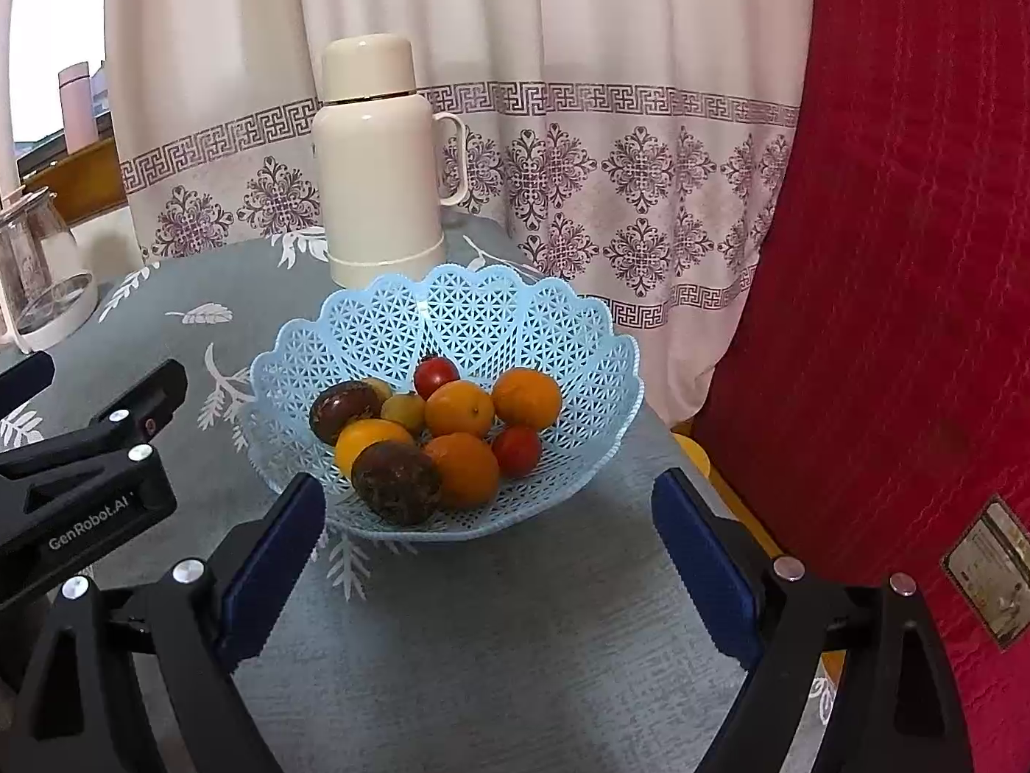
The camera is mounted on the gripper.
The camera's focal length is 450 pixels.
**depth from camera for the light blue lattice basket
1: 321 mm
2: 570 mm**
1

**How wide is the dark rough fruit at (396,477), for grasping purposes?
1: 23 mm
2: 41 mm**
2

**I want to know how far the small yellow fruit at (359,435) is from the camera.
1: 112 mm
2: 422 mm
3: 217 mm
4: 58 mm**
3

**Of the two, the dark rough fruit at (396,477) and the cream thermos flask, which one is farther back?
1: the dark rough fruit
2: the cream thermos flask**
2

